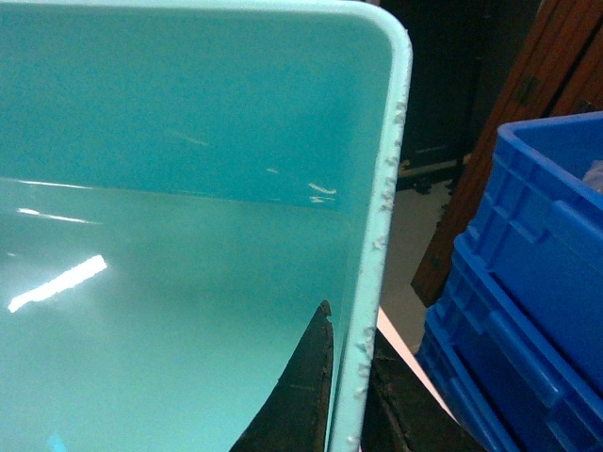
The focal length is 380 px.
If I'm looking through this camera, how far away is the spot at pixel <465, 367>? [cm] Round it.
57
What depth does the camera see the spot at pixel <451, 374> at? [cm] Round it.
59
Need depth of the spot at pixel <573, 379> from the camera. [cm] Round it.
37
Between the spot at pixel <573, 379> and the spot at pixel <537, 98>, what's the distance? [cm] Round it.
59
From the camera's viewpoint, is the spot at pixel <537, 98> closer in than the spot at pixel <38, 236>? True or false?
false
How much distance separates the camera from the spot at pixel <121, 257>? [cm] Round it.
17
From the camera, how far is the spot at pixel <433, 358>? [cm] Round it.
63
